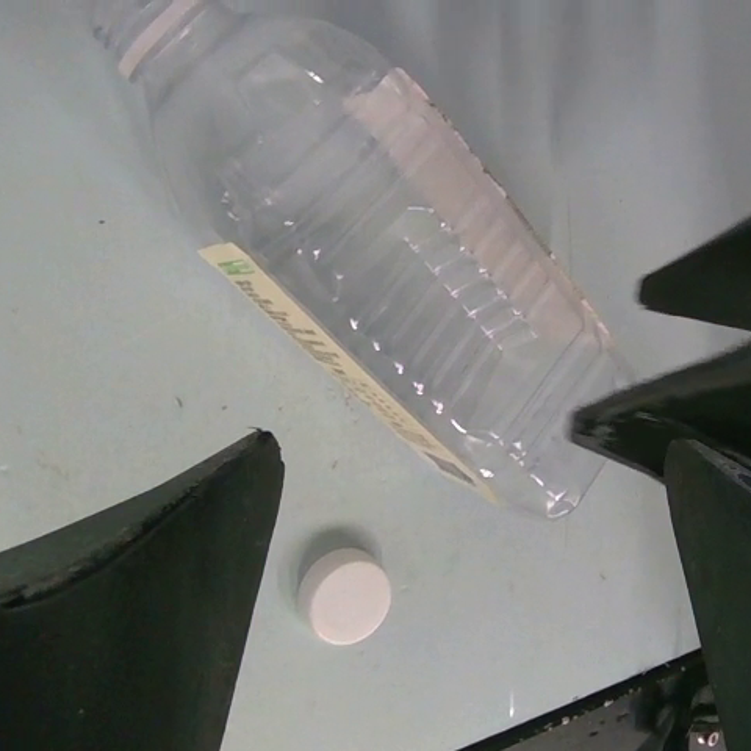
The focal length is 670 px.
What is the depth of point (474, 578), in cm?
33.7
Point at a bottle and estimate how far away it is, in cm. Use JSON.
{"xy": [343, 202], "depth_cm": 20.6}
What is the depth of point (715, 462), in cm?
12.5
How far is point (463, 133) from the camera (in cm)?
30.8
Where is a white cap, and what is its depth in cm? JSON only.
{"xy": [348, 585], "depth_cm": 28.6}
